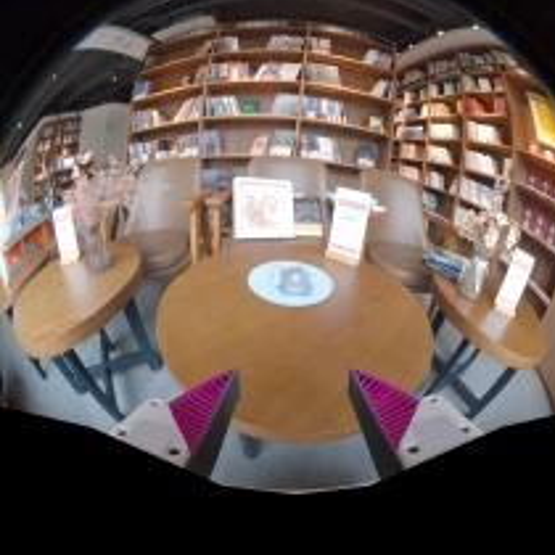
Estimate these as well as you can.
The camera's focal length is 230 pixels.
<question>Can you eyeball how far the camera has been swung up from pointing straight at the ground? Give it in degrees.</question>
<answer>Around 60°.</answer>
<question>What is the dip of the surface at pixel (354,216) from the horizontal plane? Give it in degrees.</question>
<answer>Around 89°.</answer>
